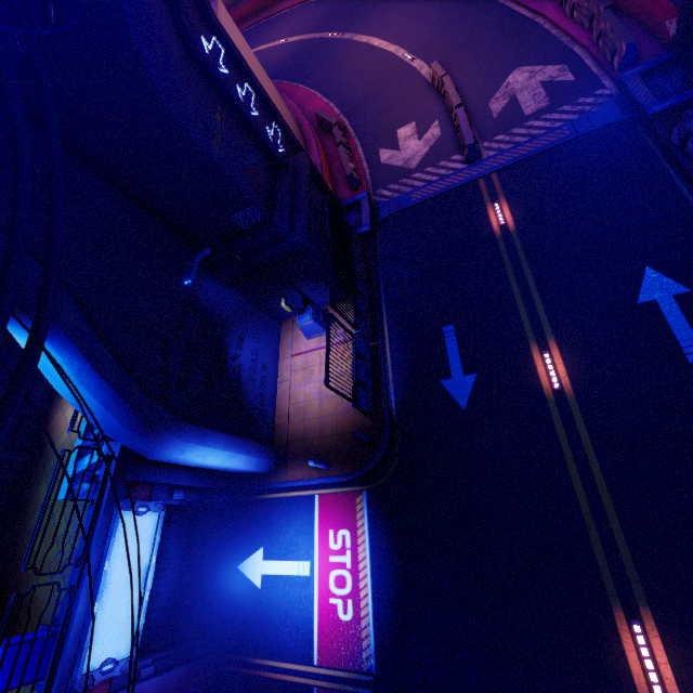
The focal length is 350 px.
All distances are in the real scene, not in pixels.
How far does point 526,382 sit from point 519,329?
171 cm

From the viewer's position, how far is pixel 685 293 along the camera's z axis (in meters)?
9.02

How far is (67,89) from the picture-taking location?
761cm

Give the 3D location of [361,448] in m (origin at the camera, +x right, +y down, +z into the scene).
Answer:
(0.48, 3.34, 11.30)

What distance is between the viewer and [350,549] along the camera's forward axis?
1038cm

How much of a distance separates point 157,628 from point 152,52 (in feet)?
49.1

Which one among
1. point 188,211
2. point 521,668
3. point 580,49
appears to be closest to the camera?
point 521,668

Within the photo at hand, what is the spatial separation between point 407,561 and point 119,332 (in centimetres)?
974

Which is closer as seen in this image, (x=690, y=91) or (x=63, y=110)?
(x=63, y=110)

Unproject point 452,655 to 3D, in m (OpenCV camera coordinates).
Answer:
(2.53, 7.41, 8.30)

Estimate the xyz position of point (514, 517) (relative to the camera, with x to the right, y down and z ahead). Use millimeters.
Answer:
(4282, 4337, 8812)

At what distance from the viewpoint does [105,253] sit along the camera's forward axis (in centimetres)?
895

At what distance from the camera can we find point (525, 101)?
14242 mm

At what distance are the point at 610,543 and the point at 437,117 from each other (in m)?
17.6

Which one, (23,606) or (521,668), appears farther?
(23,606)

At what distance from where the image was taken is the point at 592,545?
7.93 metres

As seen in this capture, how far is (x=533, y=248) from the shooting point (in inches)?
453

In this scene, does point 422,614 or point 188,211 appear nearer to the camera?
point 422,614

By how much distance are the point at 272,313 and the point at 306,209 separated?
4842 millimetres

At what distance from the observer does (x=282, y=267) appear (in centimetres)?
1237

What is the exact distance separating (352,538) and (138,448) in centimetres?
661

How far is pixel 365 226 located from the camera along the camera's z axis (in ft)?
49.4

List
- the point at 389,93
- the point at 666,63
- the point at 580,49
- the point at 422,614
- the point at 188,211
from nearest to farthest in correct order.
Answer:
the point at 422,614, the point at 188,211, the point at 666,63, the point at 580,49, the point at 389,93
